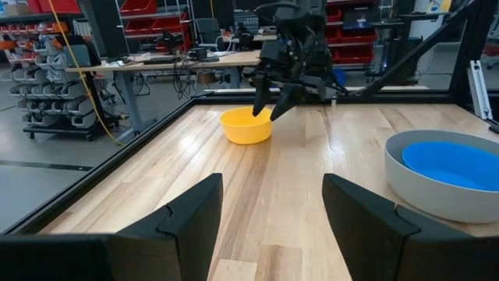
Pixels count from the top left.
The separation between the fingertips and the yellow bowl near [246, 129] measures 40.4cm.
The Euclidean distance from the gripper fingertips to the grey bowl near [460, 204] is 27.9cm.
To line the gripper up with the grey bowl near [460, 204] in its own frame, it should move 21.9cm to the right and 10.2cm down.
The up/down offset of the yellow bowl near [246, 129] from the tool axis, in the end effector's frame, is 9.3cm down.
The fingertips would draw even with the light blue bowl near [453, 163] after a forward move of 23.8cm.
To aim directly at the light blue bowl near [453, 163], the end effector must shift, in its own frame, down.
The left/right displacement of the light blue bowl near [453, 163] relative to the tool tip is 28.4cm to the right.
